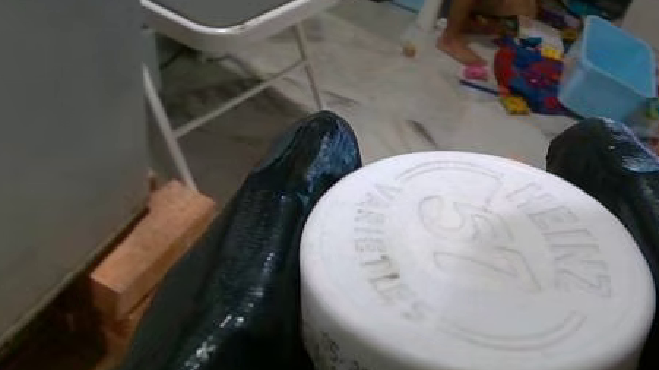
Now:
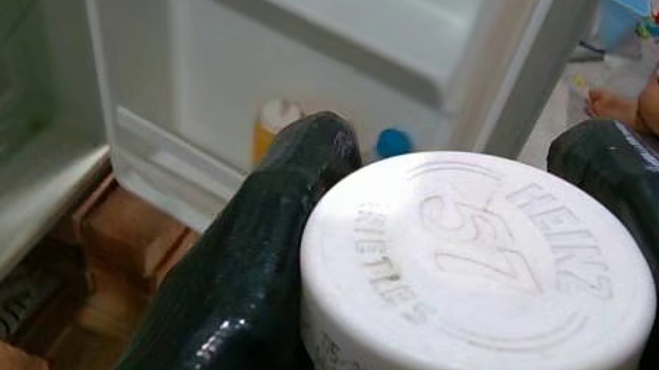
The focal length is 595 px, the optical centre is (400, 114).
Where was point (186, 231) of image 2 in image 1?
hidden
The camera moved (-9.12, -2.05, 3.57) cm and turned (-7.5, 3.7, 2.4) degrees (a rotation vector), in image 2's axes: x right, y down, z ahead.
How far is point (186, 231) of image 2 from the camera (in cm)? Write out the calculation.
In image 1: hidden, so can't triangulate
Depth ≈ 79.3 cm
